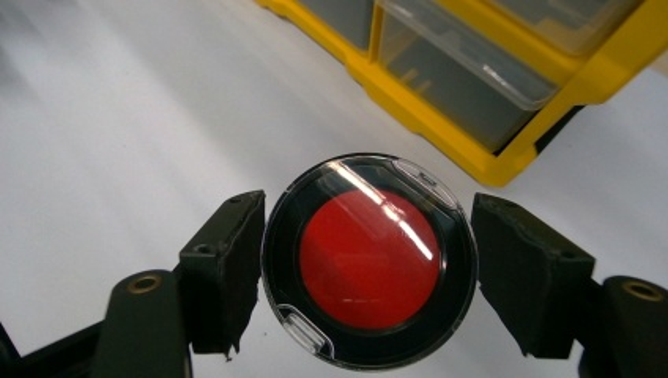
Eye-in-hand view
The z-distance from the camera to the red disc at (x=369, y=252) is 80 mm.
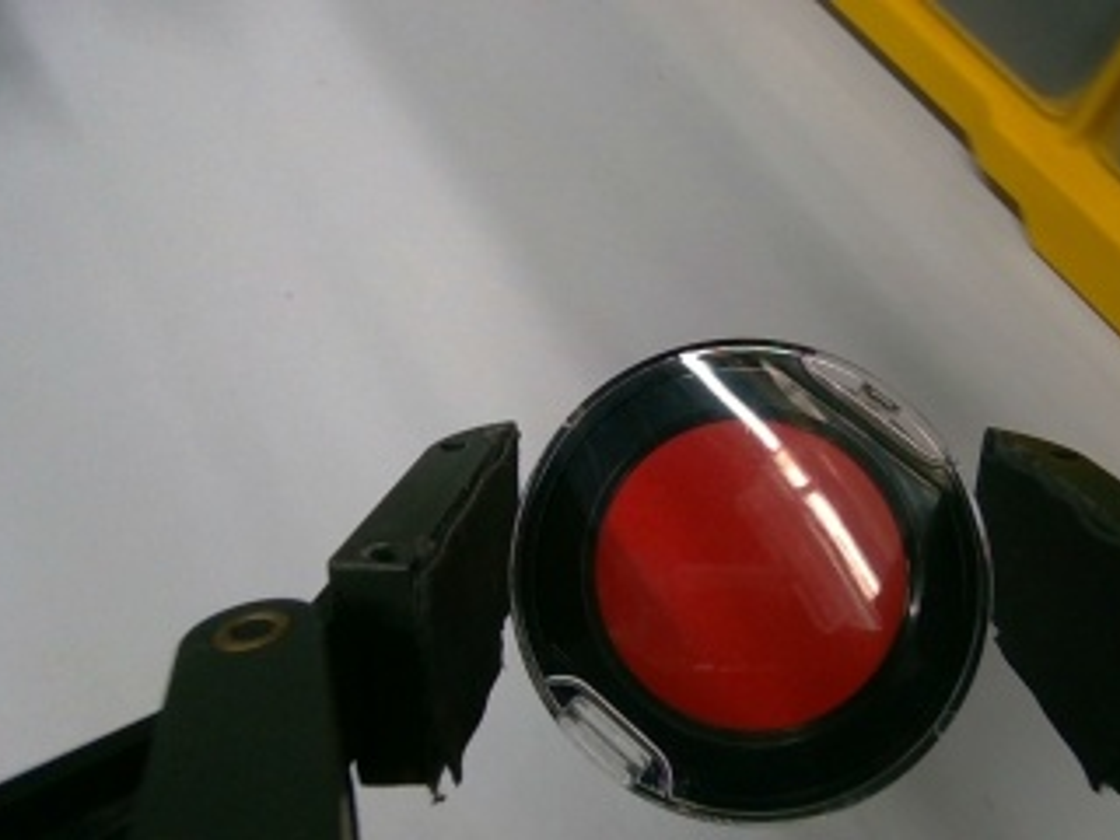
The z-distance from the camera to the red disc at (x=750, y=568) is 80 mm.
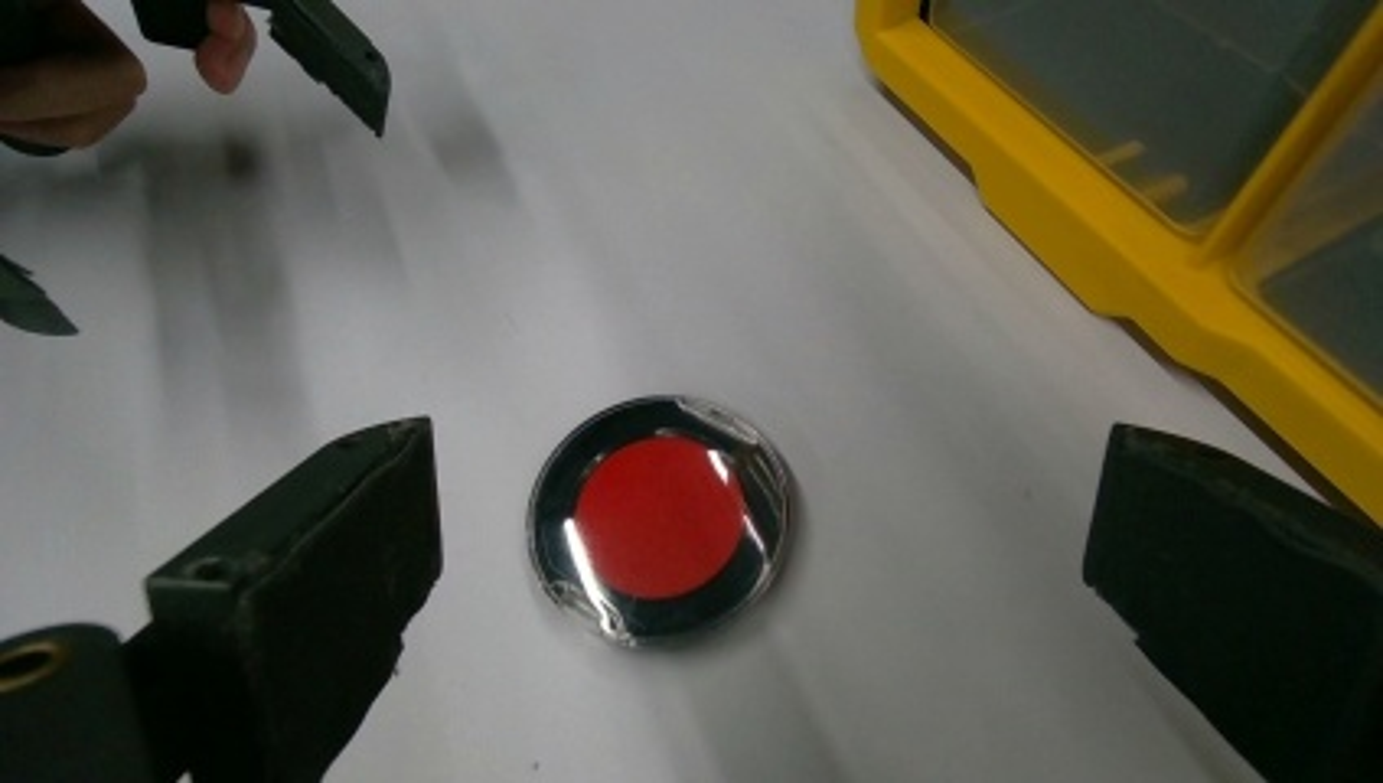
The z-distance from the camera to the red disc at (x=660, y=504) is 166 mm.
